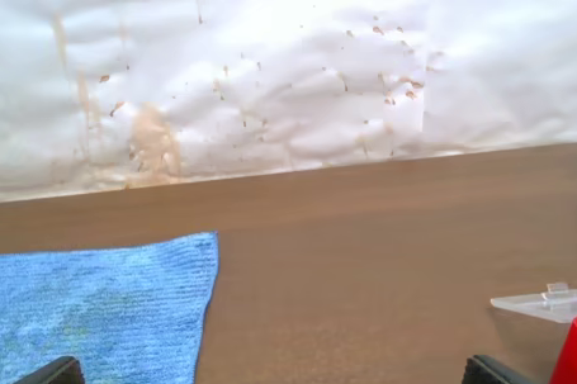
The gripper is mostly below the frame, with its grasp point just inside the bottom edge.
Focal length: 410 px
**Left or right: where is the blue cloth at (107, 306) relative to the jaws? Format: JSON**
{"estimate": "left"}

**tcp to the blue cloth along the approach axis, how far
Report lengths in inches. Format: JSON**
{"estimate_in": 8.8}

